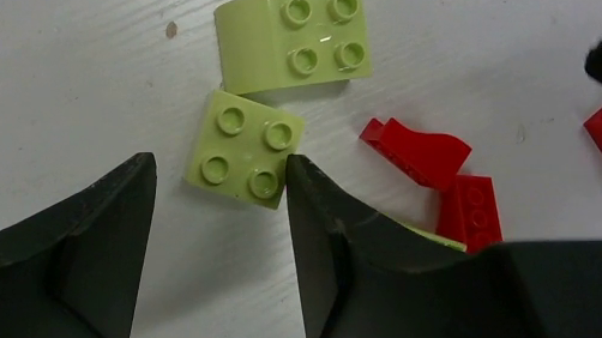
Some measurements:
Please indicate whether the gripper jaws are to the right or left of the curved lime brick at pixel 295,38 in the image.
left
Is it true that advancing the gripper 1.8 inches would make its fingertips overshoot the curved lime brick at pixel 295,38? True or false?
True.
Picture-wise, does getting the curved lime brick at pixel 295,38 to the square lime brick at pixel 246,146 require moving it down or up?
down
